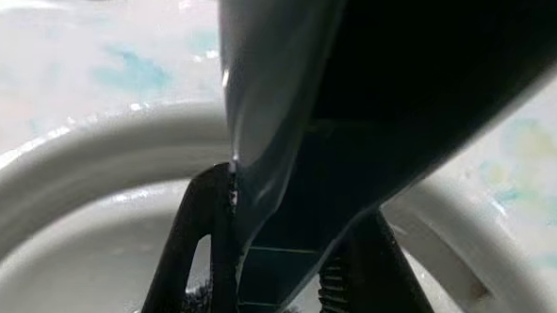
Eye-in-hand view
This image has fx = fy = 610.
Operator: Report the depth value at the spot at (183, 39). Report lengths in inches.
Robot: around 9.6 in
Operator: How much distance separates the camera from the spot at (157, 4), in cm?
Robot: around 24.9 cm
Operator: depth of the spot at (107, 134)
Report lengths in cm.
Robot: around 23.4 cm
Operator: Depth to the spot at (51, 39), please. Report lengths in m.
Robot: around 0.232 m
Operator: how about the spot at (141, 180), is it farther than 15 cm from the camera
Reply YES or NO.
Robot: YES
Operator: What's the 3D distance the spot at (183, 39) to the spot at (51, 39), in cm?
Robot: around 5.1 cm
